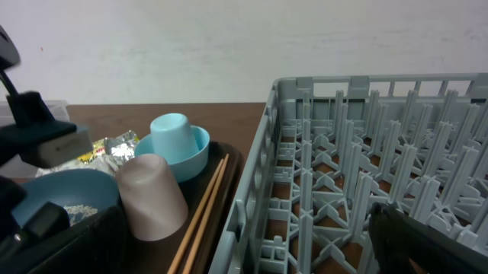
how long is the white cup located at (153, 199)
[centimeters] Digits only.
10.0
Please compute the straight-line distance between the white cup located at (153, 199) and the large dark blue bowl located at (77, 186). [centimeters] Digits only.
15.2
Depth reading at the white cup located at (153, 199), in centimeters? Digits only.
26.6
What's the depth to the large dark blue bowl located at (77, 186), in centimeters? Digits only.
34.1
